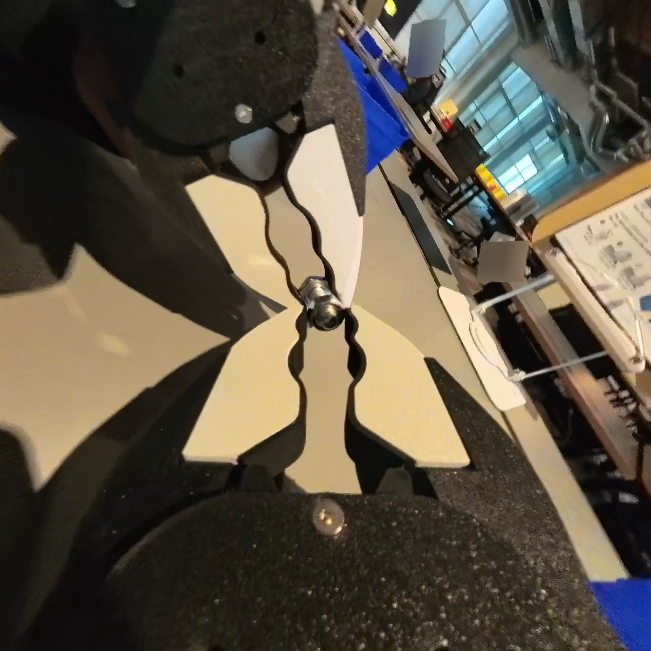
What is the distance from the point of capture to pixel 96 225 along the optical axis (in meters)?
0.17

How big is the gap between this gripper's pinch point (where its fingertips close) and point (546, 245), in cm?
52.0

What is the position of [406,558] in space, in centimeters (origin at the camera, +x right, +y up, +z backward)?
(1.3, -3.7, -4.4)

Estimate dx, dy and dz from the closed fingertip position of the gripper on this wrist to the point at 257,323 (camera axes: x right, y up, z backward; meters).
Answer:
(-0.052, -0.009, -0.066)

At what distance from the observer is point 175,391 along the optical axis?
0.500 ft

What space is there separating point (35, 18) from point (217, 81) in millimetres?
135

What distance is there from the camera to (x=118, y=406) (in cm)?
13.3

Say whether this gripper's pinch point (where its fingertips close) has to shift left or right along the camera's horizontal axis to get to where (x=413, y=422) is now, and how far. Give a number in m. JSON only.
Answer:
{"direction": "right", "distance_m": 0.023}

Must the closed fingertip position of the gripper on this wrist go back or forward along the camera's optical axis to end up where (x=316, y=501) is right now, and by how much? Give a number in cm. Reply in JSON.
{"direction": "back", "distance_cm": 9.2}

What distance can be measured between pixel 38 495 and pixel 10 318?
79mm

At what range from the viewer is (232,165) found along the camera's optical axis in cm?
13.3

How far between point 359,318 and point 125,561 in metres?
0.09

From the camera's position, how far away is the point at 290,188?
12.1cm

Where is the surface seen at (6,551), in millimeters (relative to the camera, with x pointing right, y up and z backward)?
(-111, -79, -95)

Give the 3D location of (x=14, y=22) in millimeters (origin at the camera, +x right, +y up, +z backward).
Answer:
(-156, 152, -137)

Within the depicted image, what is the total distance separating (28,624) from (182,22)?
0.675ft

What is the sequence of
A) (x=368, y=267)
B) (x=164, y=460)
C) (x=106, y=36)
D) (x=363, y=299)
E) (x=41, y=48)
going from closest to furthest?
(x=164, y=460)
(x=106, y=36)
(x=41, y=48)
(x=363, y=299)
(x=368, y=267)

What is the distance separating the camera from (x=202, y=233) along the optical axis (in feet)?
0.40

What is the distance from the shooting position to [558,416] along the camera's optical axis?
1.32 metres

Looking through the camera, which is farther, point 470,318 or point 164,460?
point 470,318

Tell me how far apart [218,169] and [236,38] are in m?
0.04

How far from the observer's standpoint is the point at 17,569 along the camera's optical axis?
0.312ft

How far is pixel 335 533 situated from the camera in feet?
0.15

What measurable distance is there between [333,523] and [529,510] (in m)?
0.04

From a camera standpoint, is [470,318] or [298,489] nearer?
[298,489]

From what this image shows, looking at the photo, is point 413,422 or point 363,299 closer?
point 413,422

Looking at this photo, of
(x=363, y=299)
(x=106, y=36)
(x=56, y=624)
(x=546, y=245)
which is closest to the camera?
(x=56, y=624)
